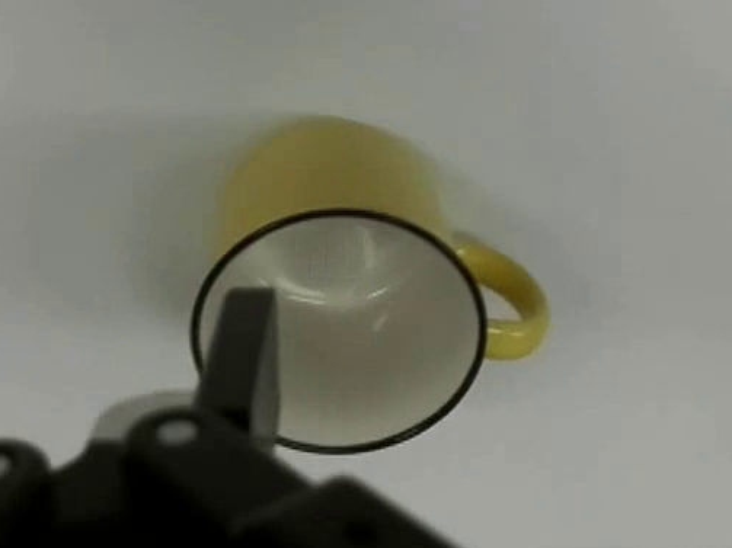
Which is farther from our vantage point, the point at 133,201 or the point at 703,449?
the point at 703,449

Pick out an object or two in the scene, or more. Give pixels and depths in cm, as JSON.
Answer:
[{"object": "cup", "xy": [332, 173], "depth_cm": 36.0}]

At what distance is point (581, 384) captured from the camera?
0.473 meters

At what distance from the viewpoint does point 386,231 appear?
41.7 cm

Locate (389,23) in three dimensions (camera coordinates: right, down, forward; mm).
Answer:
(8, -90, 376)

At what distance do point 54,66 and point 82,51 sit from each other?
0.012 m

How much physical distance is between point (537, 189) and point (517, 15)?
0.073m

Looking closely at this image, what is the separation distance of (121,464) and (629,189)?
0.337m

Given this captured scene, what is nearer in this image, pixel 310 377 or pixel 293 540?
pixel 293 540

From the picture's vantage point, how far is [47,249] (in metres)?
0.417

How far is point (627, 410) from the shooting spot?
0.483 metres

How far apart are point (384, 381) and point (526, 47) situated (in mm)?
133

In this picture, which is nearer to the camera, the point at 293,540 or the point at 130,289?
the point at 293,540

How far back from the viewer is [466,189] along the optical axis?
0.416m

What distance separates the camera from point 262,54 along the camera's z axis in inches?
14.92

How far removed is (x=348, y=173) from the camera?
1.184 ft

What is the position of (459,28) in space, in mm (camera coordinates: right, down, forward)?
(33, -89, 379)

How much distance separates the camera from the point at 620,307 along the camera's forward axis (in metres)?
0.451
